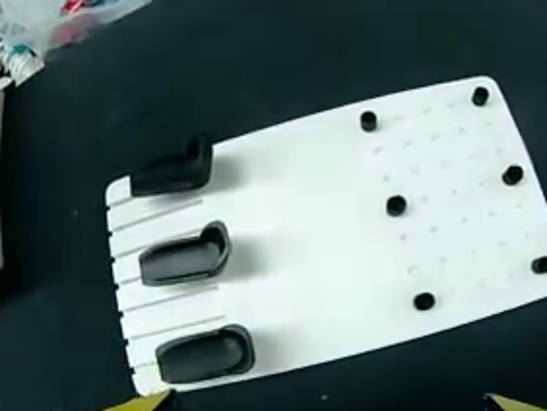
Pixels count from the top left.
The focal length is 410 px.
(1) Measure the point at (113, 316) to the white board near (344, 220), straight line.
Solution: 0.183 metres
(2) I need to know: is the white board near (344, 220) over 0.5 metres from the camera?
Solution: no
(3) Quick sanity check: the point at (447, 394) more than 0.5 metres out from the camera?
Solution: no
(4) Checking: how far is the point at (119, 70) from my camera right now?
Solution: 0.349 metres
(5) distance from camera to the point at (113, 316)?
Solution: 0.283 metres
